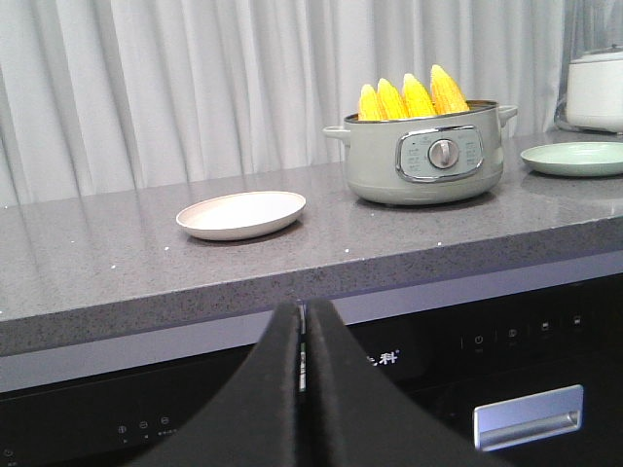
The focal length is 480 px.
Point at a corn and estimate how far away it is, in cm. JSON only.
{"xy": [449, 99], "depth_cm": 80.2}
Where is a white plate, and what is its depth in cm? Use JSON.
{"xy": [238, 216], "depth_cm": 77.8}
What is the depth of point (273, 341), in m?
0.094
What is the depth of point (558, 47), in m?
1.199
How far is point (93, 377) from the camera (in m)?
0.554
